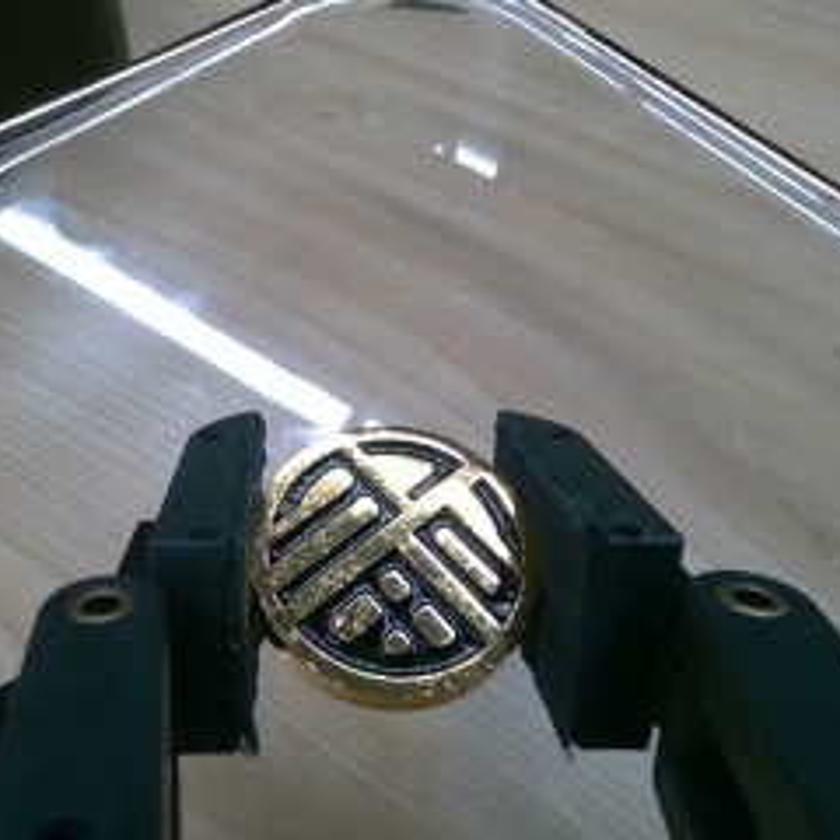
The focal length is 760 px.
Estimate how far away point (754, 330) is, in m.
0.194
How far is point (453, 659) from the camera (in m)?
0.077
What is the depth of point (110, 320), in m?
0.192
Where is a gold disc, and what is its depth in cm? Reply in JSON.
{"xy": [393, 586], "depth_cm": 8.1}
